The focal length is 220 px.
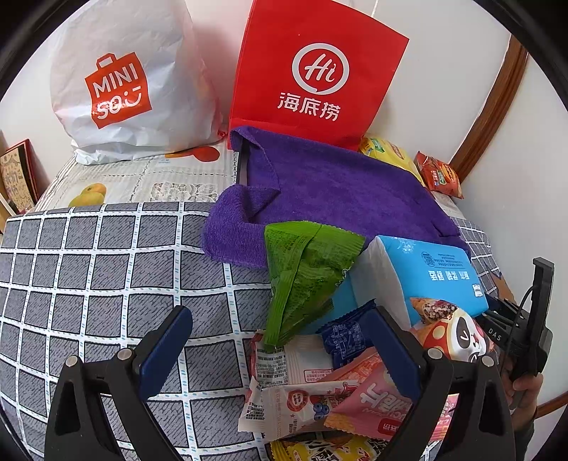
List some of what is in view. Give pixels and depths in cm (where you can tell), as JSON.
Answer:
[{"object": "green packet", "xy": [305, 273], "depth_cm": 12.6}, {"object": "pink wafer packet", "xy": [376, 401], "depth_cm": 7.8}, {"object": "panda packet", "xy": [451, 333], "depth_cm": 7.4}, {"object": "white Miniso bag", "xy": [124, 89]}, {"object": "small dark blue packet", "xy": [346, 337], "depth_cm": 13.4}, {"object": "red Hi bag", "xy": [316, 82], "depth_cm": 24.3}]

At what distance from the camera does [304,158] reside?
31.5 cm

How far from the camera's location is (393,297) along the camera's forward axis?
0.466ft

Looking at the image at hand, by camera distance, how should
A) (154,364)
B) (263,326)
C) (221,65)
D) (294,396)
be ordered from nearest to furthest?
(154,364), (294,396), (263,326), (221,65)

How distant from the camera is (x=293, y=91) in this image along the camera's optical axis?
25.3 centimetres

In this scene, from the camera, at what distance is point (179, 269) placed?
0.527ft

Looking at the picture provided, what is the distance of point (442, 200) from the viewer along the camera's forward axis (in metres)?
0.438

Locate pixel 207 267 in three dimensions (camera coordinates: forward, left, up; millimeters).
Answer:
(170, 59, -17)

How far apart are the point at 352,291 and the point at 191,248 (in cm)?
14.9

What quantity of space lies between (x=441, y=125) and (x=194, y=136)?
0.616 m

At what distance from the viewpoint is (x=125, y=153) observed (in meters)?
0.233

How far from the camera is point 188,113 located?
23.3cm

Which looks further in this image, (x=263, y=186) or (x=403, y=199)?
(x=403, y=199)

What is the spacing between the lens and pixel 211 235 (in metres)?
0.170

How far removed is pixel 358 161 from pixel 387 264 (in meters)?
0.244

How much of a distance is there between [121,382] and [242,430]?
0.093 metres

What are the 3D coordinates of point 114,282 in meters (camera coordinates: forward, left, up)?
(0.136, 0.132, -0.029)

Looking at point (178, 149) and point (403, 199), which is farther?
point (403, 199)
